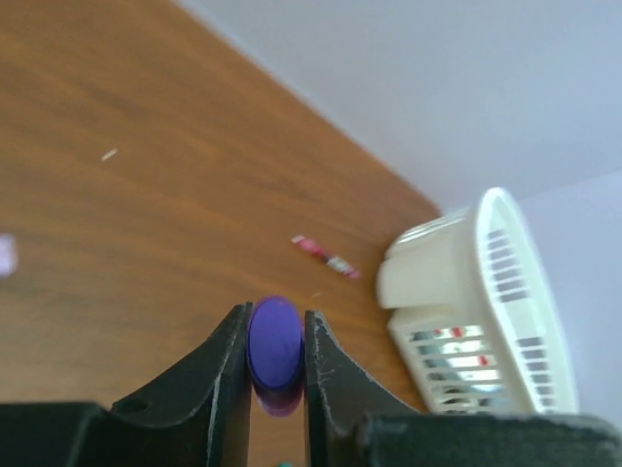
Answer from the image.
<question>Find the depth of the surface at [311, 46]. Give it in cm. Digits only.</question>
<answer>53.3</answer>
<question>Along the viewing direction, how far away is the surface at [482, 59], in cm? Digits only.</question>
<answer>56.5</answer>
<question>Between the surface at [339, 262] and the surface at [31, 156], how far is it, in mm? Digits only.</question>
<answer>354</answer>
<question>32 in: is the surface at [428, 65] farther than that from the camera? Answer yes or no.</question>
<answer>no</answer>
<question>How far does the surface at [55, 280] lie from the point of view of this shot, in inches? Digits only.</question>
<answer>11.2</answer>
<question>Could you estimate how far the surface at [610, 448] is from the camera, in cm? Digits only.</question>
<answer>3.2</answer>
